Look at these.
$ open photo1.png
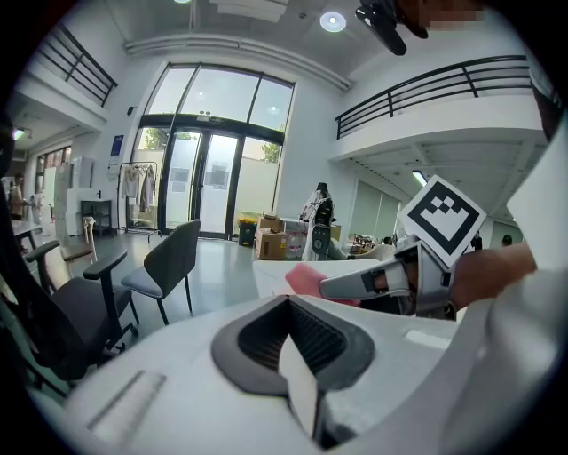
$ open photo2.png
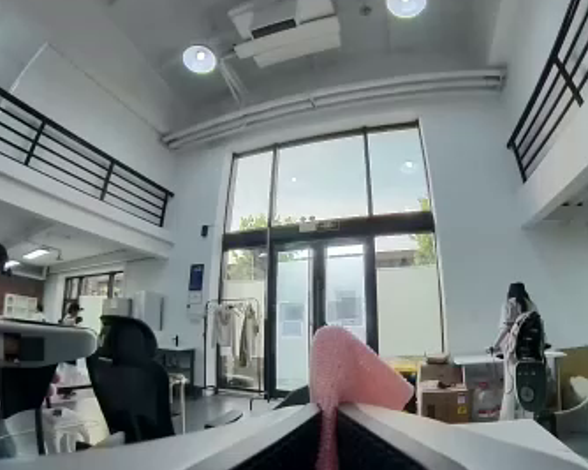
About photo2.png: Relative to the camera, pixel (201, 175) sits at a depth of 5.00m.
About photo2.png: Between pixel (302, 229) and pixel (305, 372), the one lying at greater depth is pixel (302, 229).
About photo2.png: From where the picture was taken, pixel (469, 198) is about 3.08m away.
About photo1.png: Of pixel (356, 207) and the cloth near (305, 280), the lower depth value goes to the cloth near (305, 280).
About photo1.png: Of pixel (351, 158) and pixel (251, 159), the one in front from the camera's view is pixel (251, 159).
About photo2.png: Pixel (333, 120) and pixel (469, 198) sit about 2.43m from each other.
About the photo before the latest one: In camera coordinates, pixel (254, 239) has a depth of 2.75m.
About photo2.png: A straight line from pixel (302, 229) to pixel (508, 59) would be 3.94m long.
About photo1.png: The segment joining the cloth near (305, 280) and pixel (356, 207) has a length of 4.15m.
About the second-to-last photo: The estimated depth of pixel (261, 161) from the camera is 2.78m.
